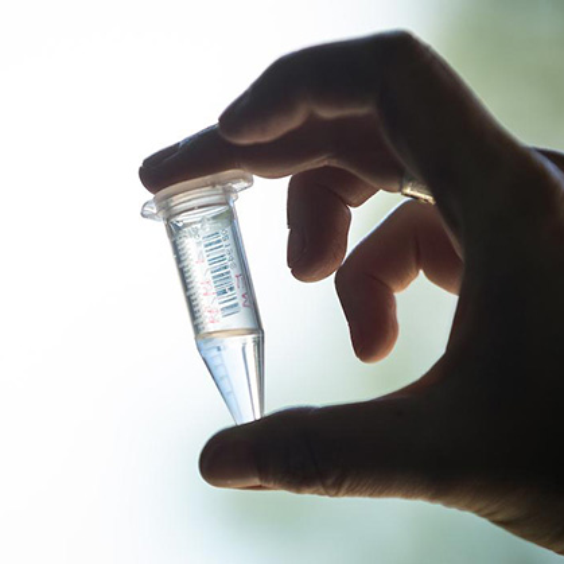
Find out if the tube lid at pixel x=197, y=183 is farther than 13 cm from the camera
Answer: Yes.
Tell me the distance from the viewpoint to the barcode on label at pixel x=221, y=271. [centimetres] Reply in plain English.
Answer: Looking through the camera, the barcode on label at pixel x=221, y=271 is about 28.2 cm away.
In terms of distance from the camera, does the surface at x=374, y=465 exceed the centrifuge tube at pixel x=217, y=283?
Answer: No.
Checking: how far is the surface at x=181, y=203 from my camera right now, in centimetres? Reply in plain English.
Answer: As far as I can tell, the surface at x=181, y=203 is 28.1 cm from the camera.
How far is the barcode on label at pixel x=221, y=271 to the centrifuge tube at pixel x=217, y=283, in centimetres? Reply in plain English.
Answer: The barcode on label at pixel x=221, y=271 and the centrifuge tube at pixel x=217, y=283 sit about 0.3 cm from each other.
